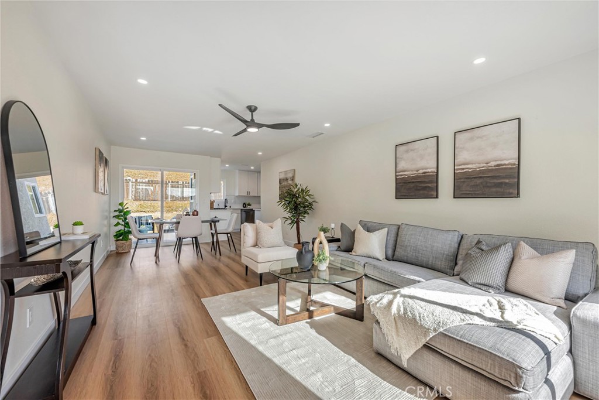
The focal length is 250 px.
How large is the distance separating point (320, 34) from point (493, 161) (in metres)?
2.34

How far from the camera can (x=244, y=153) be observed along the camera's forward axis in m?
6.73

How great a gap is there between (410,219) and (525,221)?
4.29 feet

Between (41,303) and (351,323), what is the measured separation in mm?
2630

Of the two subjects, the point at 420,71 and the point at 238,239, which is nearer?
the point at 420,71

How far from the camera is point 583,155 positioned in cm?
224

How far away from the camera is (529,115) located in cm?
257

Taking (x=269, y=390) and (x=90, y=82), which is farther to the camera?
(x=90, y=82)

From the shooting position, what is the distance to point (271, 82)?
281cm

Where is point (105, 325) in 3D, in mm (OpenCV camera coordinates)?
(-1857, 1195, 2383)

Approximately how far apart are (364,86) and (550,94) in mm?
1789

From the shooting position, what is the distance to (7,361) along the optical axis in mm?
1480

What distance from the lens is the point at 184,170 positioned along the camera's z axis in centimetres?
702

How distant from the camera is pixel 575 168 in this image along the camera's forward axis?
2.29 meters

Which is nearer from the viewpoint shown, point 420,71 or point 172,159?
point 420,71

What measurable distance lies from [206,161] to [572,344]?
24.7 feet

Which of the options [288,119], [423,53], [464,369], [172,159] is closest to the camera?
[464,369]

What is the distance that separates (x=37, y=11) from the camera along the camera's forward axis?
1.77 meters

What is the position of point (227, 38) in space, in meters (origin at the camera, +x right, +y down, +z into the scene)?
(-0.59, -1.33, 2.06)

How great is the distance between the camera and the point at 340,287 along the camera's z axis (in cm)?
344

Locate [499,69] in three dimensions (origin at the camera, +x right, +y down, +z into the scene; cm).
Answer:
(203, -133, 254)

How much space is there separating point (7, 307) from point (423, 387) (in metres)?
2.56

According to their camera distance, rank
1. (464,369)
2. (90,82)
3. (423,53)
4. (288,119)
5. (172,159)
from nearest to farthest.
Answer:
1. (464,369)
2. (423,53)
3. (90,82)
4. (288,119)
5. (172,159)
